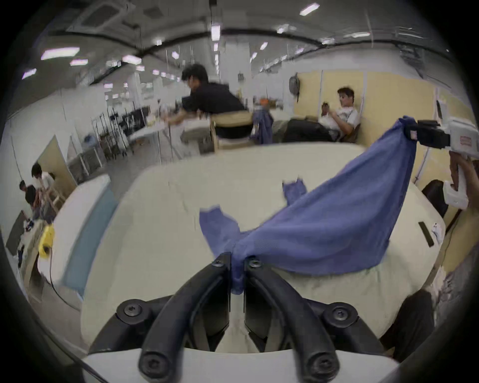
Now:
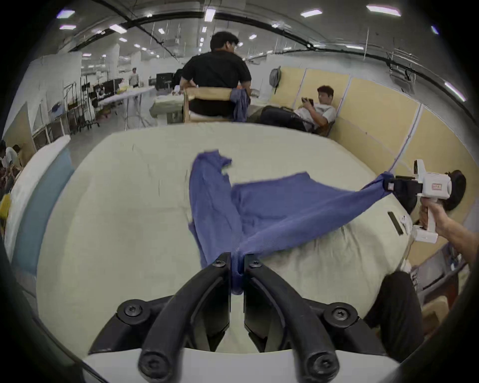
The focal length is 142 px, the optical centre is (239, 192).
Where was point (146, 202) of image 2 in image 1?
[185, 235]
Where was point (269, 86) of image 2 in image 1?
[291, 95]
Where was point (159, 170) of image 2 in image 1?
[194, 205]
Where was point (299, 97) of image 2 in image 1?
[321, 102]
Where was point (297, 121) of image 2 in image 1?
[322, 131]
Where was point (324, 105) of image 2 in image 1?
[346, 109]
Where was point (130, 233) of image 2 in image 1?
[172, 261]
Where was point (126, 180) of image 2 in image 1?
[166, 215]
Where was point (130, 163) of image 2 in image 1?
[168, 199]
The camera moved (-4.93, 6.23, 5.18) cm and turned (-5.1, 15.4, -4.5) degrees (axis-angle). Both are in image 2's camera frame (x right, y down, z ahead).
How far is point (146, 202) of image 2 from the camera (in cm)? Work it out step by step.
Same point in image 1: (185, 235)
Lens distortion: too large to triangulate
Depth by eye ≈ 33.6 cm
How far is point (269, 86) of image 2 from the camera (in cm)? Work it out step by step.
Same point in image 1: (291, 95)
Lens distortion: too large to triangulate
Depth by eye ≈ 274.2 cm
